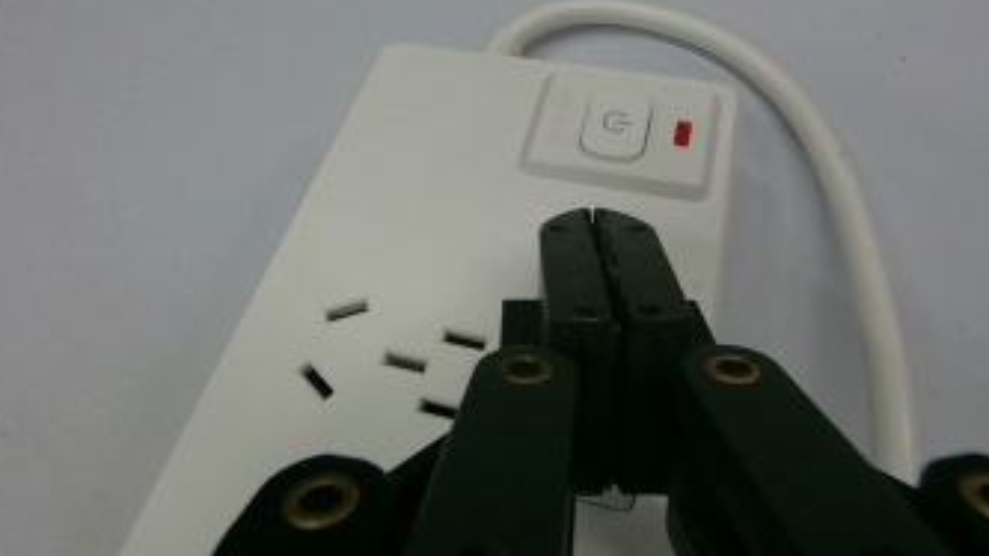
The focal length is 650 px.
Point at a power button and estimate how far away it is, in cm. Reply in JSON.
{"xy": [619, 117], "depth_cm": 13.5}
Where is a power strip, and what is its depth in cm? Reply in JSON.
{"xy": [488, 141], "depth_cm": 13.7}
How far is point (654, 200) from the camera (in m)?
0.126
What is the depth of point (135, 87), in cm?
19.1
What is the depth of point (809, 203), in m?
0.152
